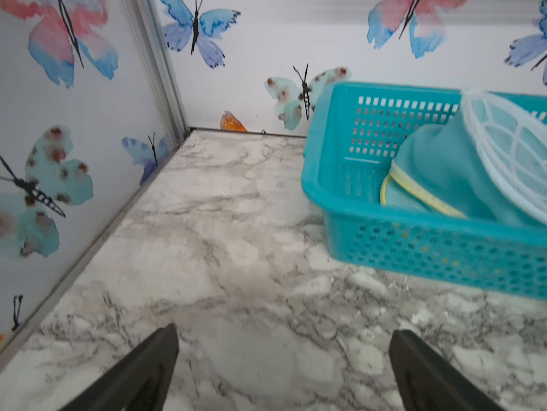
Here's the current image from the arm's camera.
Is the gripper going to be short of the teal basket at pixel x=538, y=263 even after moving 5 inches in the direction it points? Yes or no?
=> No.
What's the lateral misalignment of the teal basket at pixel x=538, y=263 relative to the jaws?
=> Right 7.4 inches.
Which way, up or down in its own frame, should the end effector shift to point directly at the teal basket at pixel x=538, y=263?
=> Down.
